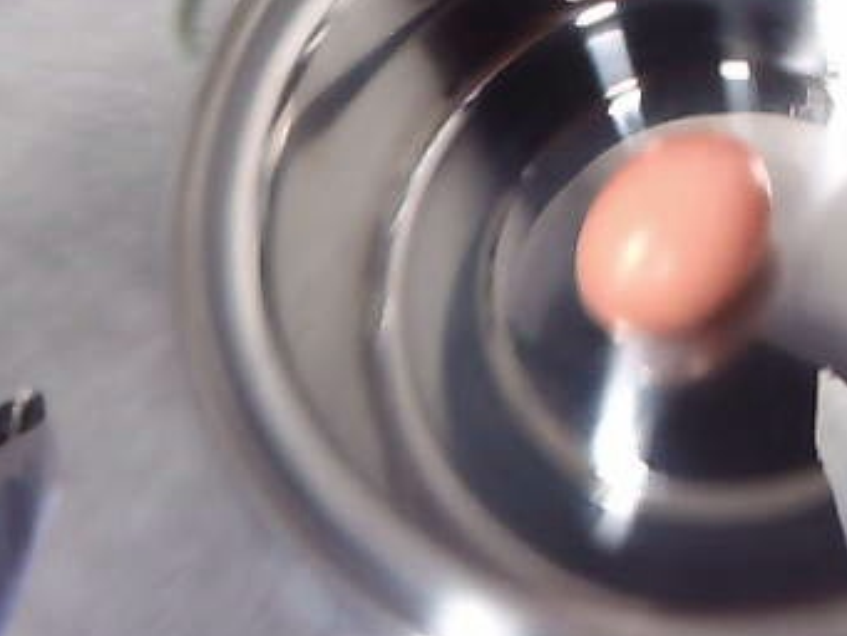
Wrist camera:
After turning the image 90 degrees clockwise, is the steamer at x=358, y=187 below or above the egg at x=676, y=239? above
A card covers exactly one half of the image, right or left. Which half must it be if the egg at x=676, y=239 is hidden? right
